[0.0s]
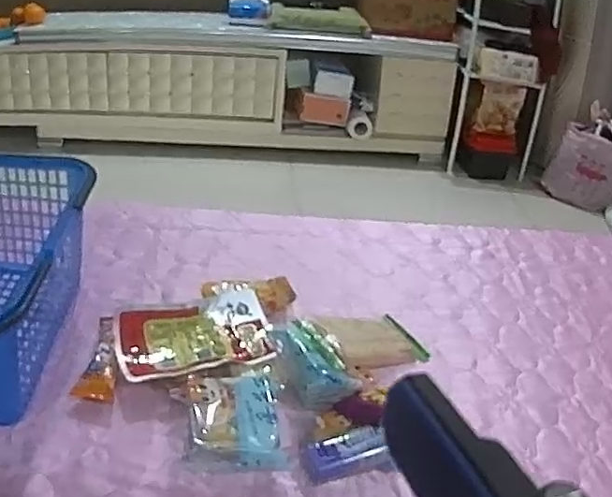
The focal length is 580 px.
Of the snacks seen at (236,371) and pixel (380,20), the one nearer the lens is the snacks seen at (236,371).
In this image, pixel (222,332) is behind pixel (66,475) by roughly 13 cm.
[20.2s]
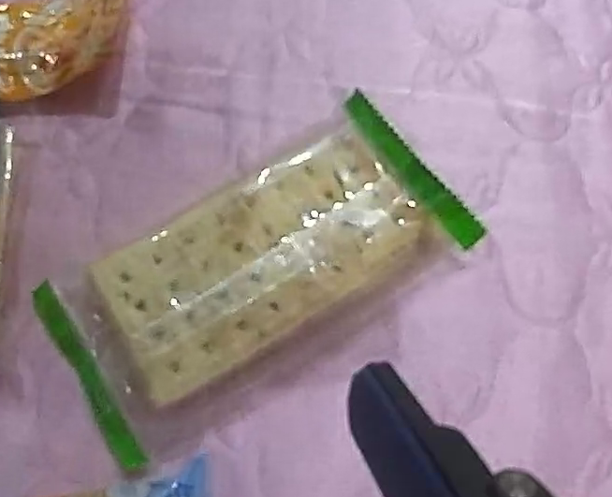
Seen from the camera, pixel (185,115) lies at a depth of 18 cm.
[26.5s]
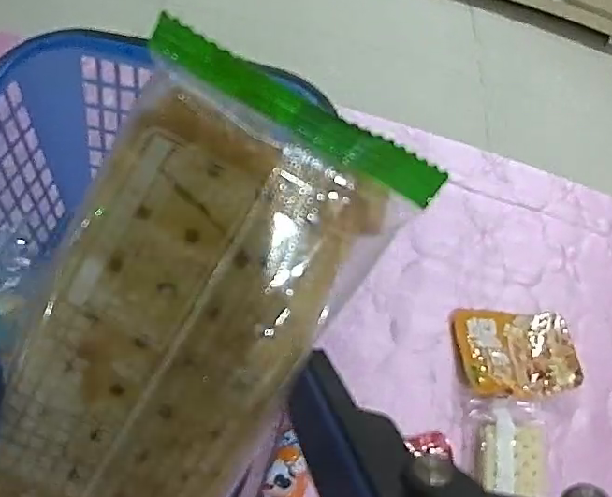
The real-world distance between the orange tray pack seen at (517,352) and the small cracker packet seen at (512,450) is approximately 7 cm.
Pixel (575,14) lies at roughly 137 cm from the camera.
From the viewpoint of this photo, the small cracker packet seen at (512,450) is 30 cm away.
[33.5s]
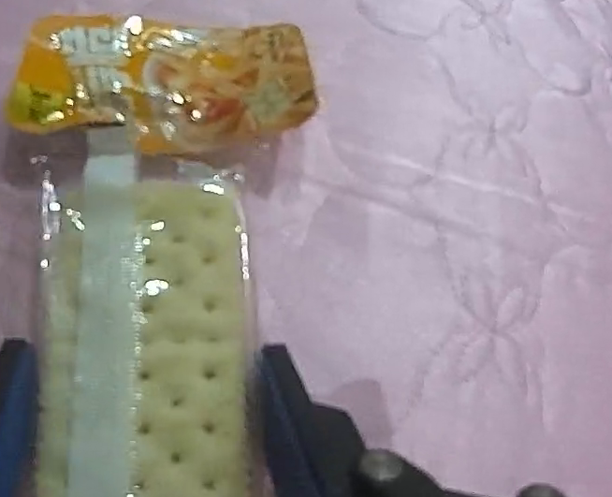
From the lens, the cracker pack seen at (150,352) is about 11 cm away.
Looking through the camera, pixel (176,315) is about 12 cm away.
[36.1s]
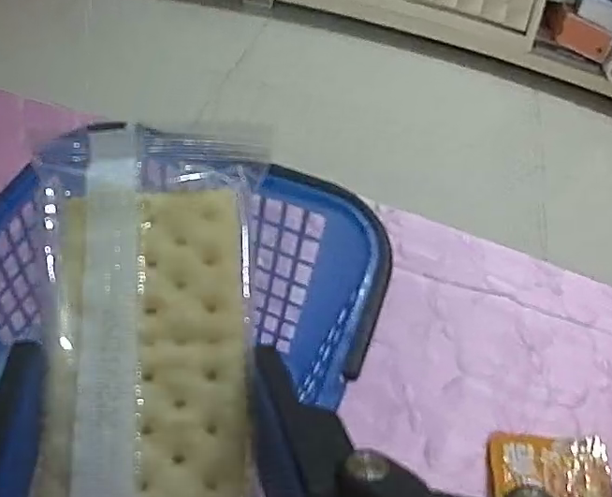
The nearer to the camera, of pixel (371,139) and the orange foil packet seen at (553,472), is the orange foil packet seen at (553,472).
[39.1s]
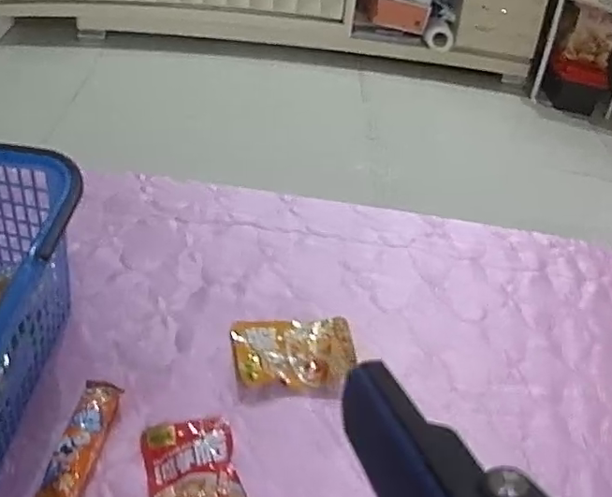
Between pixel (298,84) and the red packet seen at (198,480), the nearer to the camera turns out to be the red packet seen at (198,480).
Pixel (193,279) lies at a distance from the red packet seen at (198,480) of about 17 cm.
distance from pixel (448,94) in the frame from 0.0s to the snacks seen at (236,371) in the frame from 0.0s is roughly 155 cm
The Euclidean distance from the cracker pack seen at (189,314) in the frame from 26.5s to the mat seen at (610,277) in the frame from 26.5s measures 39 cm.
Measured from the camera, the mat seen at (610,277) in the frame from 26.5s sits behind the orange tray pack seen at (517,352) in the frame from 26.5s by 5 cm.
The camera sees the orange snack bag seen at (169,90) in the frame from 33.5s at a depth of 15 cm.
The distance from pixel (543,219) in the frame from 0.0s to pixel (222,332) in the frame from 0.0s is 150 cm.
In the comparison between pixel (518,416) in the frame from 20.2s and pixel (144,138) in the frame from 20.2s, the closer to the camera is pixel (518,416) in the frame from 20.2s.
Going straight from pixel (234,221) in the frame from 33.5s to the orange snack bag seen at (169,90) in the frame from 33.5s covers 5 cm.
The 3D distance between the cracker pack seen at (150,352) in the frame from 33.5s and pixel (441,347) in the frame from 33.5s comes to 8 cm.
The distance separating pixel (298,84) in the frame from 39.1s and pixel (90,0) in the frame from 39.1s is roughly 64 cm.
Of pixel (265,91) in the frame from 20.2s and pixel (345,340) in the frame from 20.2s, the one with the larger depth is pixel (265,91) in the frame from 20.2s.
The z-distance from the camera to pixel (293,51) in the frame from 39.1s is 157 cm.
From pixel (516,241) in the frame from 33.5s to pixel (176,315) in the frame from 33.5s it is 11 cm.
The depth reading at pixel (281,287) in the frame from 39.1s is 46 cm.
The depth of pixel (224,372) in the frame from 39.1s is 40 cm.
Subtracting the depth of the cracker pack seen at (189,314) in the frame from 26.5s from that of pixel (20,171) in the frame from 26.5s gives 18 cm.
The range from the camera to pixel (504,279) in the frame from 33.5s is 16 cm.
